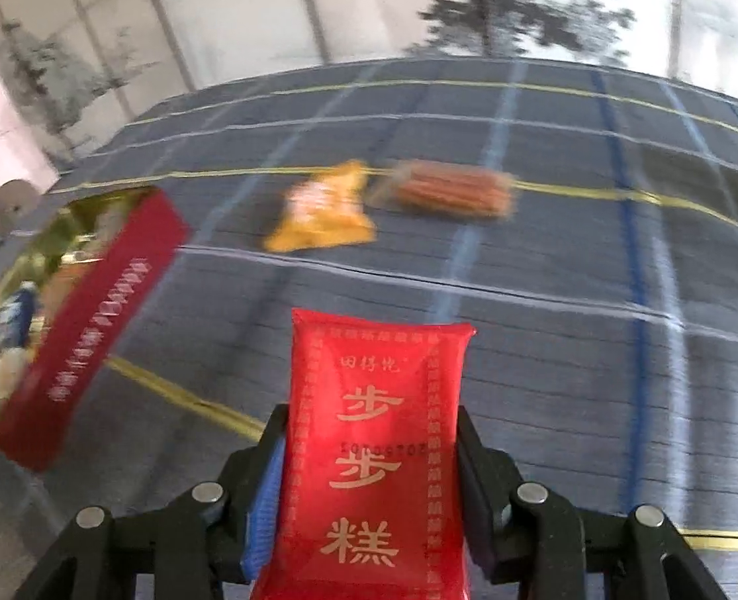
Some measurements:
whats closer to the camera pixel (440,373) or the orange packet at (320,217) Pixel (440,373).
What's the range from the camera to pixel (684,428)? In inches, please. 5.3 in.
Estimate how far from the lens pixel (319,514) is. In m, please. 0.089 m.
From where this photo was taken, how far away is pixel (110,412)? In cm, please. 20.6 cm.
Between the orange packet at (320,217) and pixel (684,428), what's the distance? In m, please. 0.236 m.
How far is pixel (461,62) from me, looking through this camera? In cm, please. 48.8 cm.
